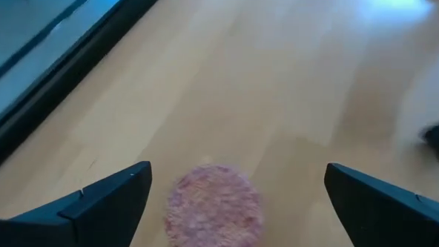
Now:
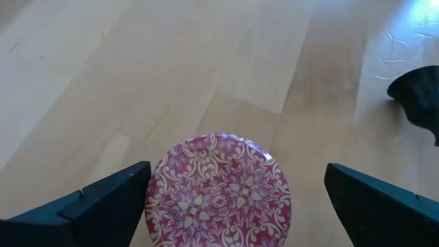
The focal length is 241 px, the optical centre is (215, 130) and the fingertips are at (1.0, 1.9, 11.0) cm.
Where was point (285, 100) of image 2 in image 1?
[332, 134]
